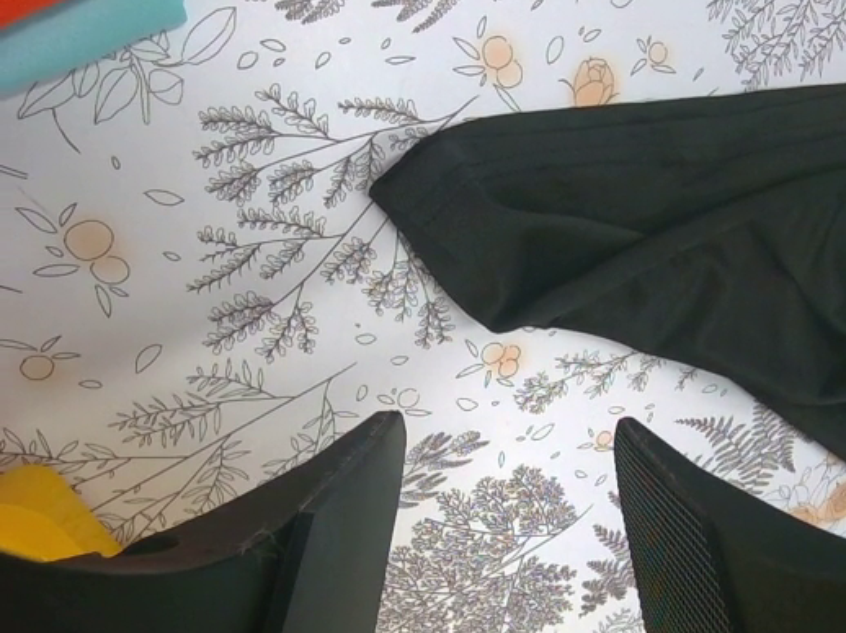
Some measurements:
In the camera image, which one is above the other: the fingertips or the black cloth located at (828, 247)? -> The black cloth located at (828, 247) appears above the fingertips in the camera image.
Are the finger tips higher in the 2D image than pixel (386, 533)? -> Yes.
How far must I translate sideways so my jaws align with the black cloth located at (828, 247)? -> Probably 15 cm right.
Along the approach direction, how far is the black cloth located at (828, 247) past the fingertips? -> Estimated 15 cm.
